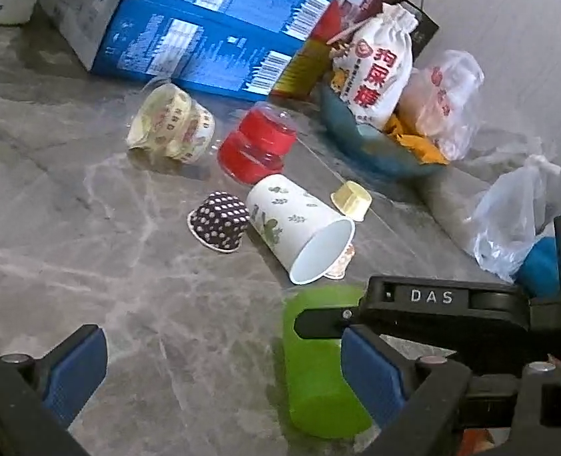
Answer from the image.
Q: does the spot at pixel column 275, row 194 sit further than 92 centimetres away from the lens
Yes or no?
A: No
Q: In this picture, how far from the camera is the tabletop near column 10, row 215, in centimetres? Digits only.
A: 29.5
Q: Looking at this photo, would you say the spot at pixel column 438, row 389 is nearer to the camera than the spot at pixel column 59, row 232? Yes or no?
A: Yes
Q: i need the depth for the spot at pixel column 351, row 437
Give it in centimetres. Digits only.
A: 32.1
